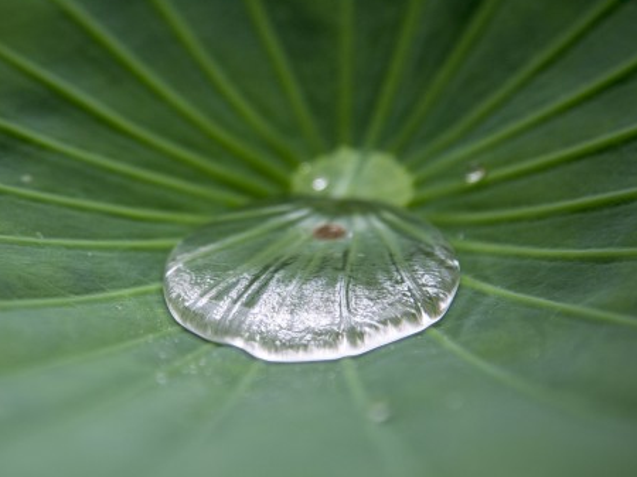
From the lens, the small water bead located at <310, 279> is about 235 millimeters away.
Of pixel <602, 411> and pixel <336, 272>, the more distant from the viewpoint is pixel <336, 272>.
Looking through the camera, pixel <221, 322> is about 227 millimeters away.
